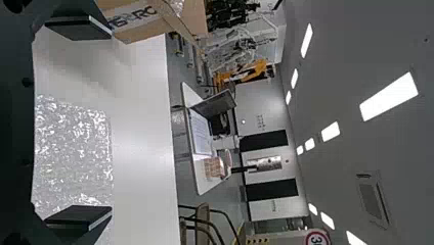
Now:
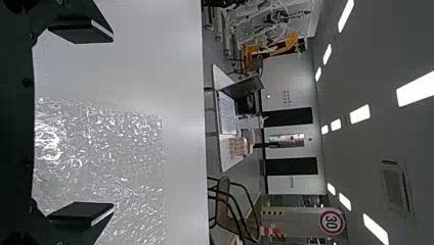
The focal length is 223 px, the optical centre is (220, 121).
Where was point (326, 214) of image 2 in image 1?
[310, 236]
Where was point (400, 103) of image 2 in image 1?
[365, 118]
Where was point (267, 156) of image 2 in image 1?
[247, 181]
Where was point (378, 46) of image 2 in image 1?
[338, 67]
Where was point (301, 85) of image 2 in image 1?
[273, 109]
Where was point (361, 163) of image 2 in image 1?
[338, 180]
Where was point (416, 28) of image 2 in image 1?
[367, 50]
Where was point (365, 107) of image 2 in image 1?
[335, 124]
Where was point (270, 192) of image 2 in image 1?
[253, 219]
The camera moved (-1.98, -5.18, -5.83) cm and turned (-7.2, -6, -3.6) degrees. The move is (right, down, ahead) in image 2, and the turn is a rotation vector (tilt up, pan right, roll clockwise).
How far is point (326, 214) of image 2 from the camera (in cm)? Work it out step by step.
Same point in image 1: (310, 236)
Lens distortion: small
Without the rotation = (310, 236) rotated by (7.2, 6, 3.6) degrees = (326, 213)
Shift in y = 213 − 214 = -1 px, too small to triangulate
Depth ≈ 427.6 cm
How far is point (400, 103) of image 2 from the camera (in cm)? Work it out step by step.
Same point in image 1: (365, 118)
Lens distortion: small
Without the rotation = (365, 118) rotated by (7.2, 6, 3.6) degrees = (403, 99)
Shift in y = 99 − 103 = -4 px, too small to triangulate
Depth ≈ 310.9 cm
